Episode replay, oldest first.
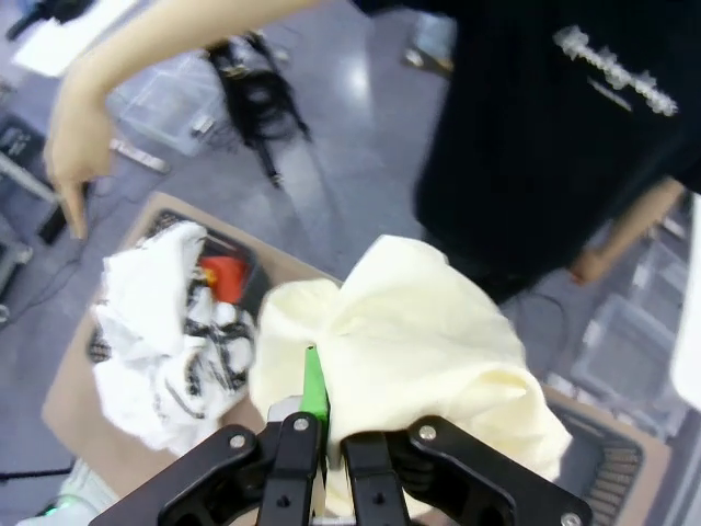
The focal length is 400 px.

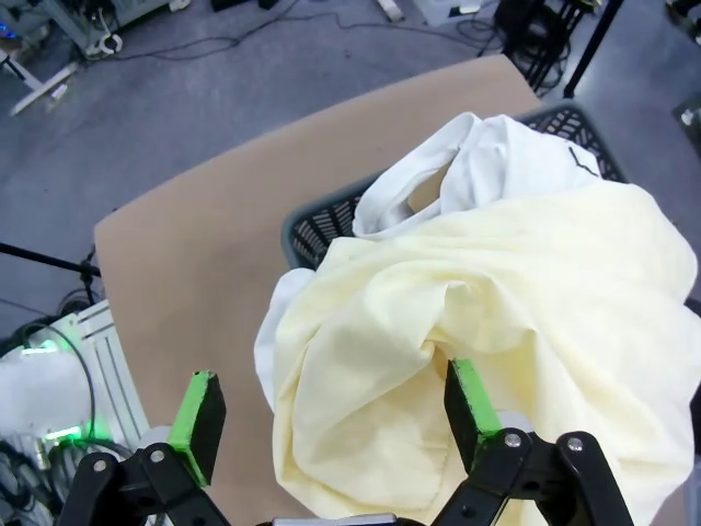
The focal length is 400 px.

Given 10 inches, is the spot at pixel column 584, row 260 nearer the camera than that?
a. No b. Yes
b
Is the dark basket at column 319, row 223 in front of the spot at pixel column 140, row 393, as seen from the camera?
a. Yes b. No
a
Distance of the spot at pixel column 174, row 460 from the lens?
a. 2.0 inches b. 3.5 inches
b
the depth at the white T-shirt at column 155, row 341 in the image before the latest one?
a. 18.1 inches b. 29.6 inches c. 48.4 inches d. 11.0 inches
a
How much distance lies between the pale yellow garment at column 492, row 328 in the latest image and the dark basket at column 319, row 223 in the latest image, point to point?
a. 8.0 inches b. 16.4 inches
a
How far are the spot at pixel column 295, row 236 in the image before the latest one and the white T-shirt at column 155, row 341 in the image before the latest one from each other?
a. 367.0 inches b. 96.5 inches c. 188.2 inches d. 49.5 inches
d
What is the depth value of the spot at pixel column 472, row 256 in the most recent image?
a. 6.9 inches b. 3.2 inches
a
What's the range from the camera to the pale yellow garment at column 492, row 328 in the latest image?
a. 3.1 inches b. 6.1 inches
b
